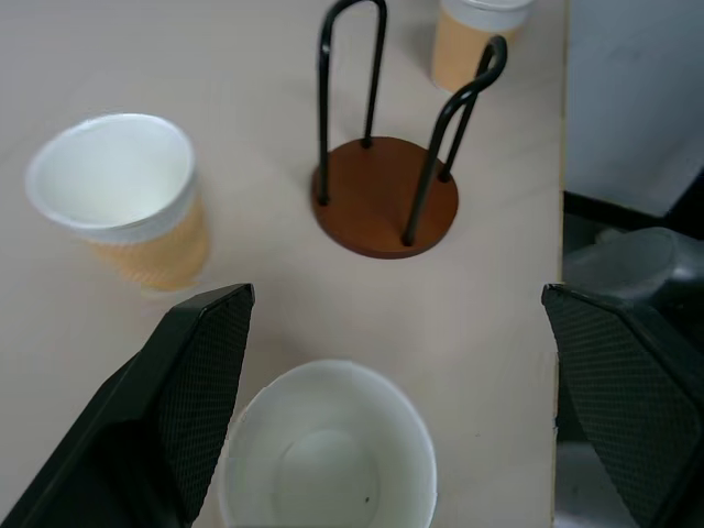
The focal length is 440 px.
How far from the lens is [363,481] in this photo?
0.697ft

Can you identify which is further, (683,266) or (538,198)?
(683,266)

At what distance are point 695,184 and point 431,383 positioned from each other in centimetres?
98.1

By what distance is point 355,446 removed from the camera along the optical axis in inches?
8.41

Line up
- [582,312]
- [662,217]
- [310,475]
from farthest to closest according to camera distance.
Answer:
[662,217] > [310,475] > [582,312]

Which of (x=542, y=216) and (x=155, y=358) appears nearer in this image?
(x=155, y=358)

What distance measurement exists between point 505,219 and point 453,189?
43 millimetres

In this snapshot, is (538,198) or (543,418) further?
(538,198)

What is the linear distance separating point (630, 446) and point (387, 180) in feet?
0.837

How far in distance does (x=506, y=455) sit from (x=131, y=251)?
0.219m

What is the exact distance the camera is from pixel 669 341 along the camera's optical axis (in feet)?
0.229

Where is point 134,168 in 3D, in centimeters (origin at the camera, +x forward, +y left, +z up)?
(23.8, 12.0, 5.4)

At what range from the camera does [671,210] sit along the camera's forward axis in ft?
3.135

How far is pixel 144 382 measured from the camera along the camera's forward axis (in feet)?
0.203

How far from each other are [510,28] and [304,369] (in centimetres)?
29.7

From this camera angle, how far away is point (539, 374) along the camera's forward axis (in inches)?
10.05

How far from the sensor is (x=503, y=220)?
0.308 metres

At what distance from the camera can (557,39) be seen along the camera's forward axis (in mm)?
419

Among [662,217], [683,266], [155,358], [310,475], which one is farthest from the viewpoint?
[662,217]

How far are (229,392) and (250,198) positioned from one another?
23.3cm

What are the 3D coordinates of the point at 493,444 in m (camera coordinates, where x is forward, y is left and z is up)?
(0.234, -0.077, -0.098)

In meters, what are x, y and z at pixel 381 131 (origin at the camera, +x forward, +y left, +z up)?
(0.344, -0.023, 0.107)

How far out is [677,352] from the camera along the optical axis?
0.067 meters
